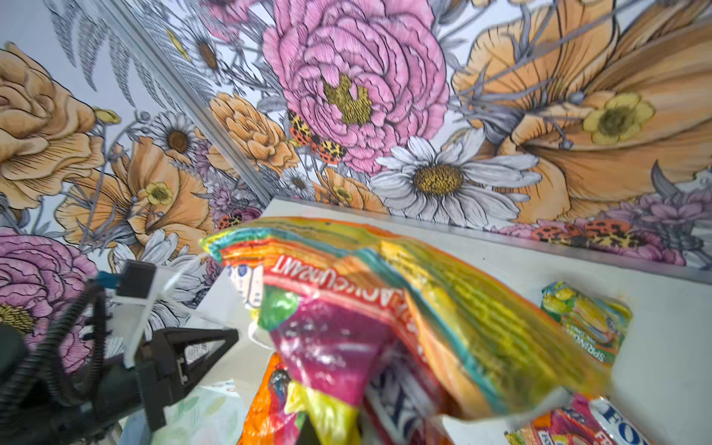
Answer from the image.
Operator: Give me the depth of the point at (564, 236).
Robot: ~478 millimeters
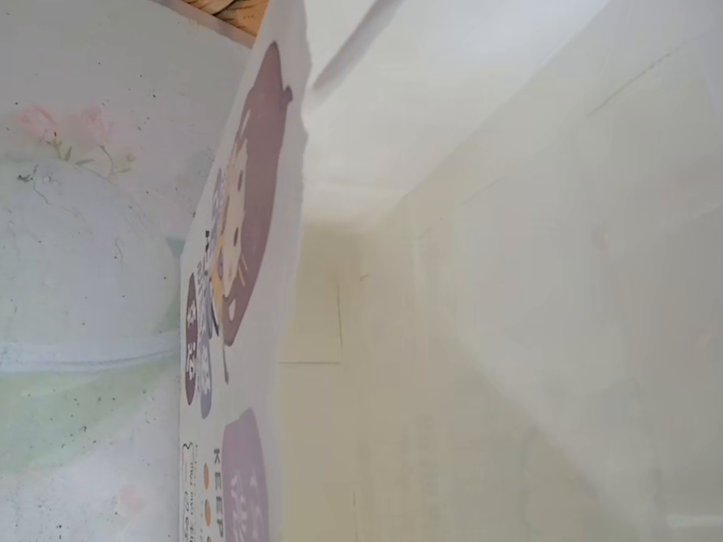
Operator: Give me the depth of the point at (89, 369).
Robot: ~319 millimeters
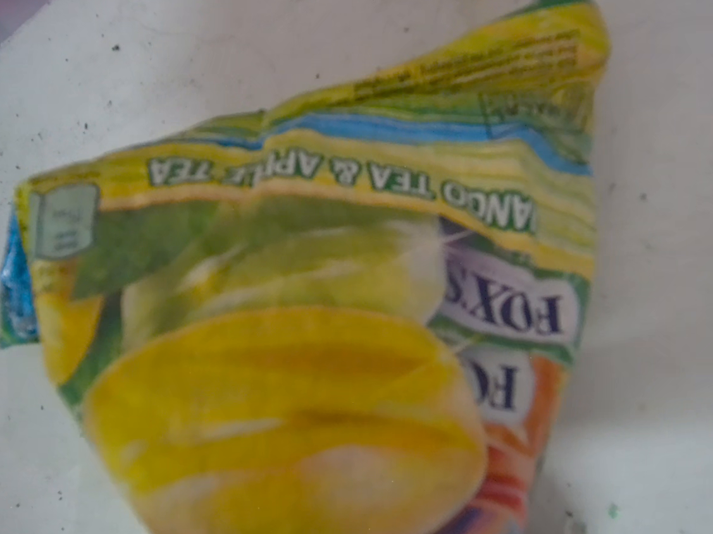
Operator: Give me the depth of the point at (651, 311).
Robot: ~89 millimeters
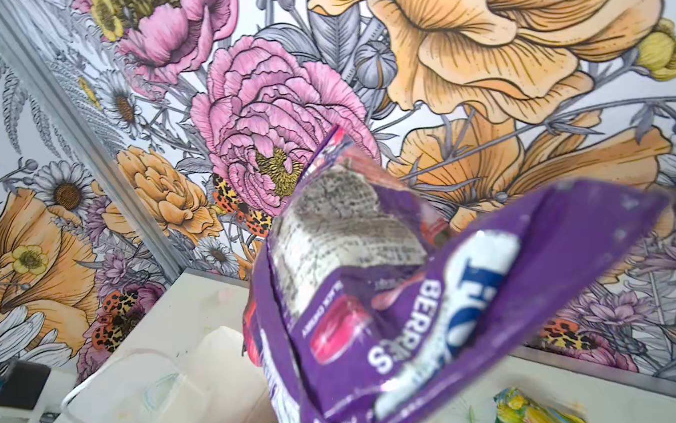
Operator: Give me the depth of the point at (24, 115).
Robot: ~646 millimeters
